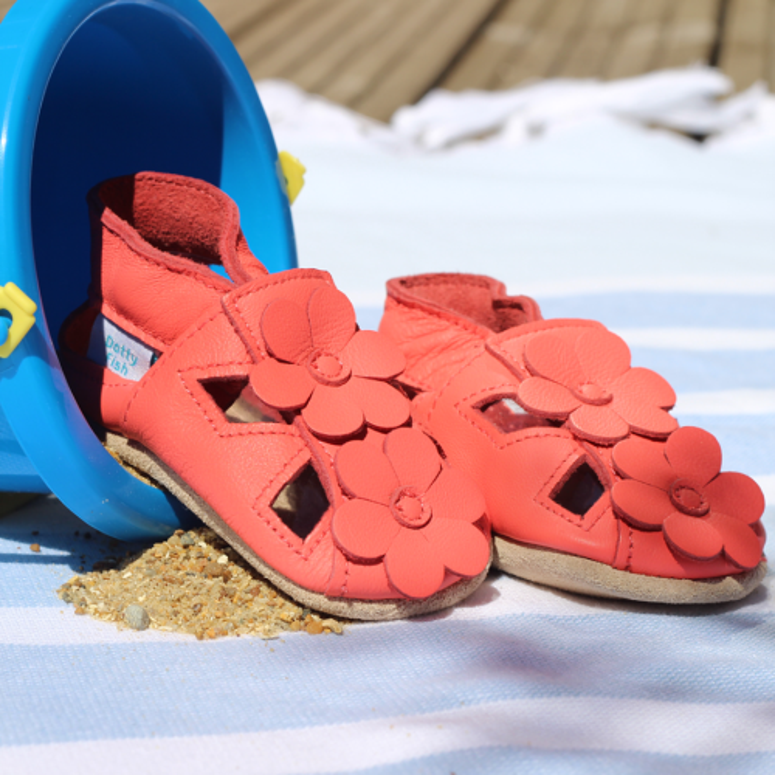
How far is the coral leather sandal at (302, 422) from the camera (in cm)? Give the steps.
Opposite edges: (90, 228), (490, 562)
Physical size ≈ 13.9 cm
Apparent size = √((490 − 90)² + (562 − 228)²) = 521 px
Focal length ≈ 2640 px
Distance from the camera = focal length × physical size / apparent size = 2640 × 13.9 / 521 = 70.4 cm
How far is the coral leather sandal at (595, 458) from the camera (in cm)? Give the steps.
Opposite edges: (403, 276), (694, 604)
Physical size ≈ 11.8 cm
Apparent size = √((694 − 403)² + (604 − 276)²) = 438 px
Distance from the camera = focal length × physical size / apparent size = 2640 × 11.8 / 438 = 71.1 cm
